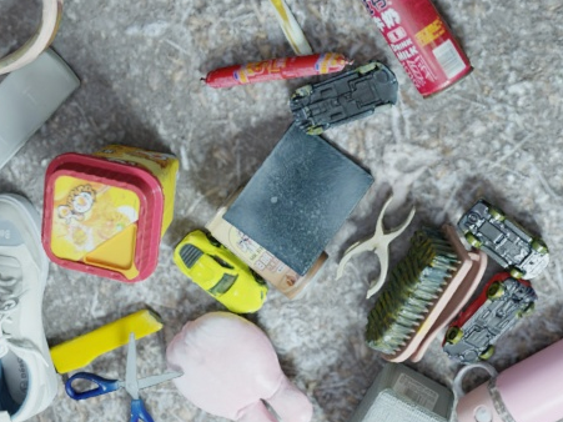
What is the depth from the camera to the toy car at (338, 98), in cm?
106.0
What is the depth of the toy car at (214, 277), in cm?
115.1
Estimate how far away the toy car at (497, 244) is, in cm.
106.7
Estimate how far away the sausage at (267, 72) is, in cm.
106.6
